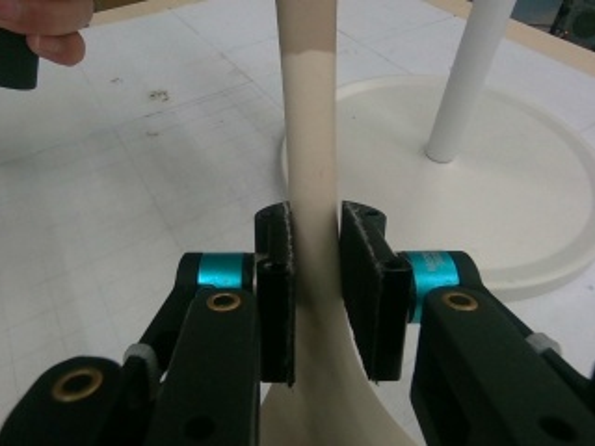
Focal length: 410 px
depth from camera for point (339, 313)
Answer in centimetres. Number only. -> 9.2
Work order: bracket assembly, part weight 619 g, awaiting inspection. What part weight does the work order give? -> 619 g.
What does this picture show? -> A black two-jawed gripper with teal bands is positioned around a pale upright post above a white surface, with a round white base and a white pole behind it.
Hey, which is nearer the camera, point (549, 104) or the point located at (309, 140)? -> point located at (309, 140)
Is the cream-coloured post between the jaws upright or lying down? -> Upright.
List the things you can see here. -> A black gripper, a cream-coloured post with a flared bottom, a round white base with a white pole, a pale tabletop, and part of a hand by a dark object.
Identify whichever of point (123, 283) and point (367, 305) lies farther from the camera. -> point (123, 283)
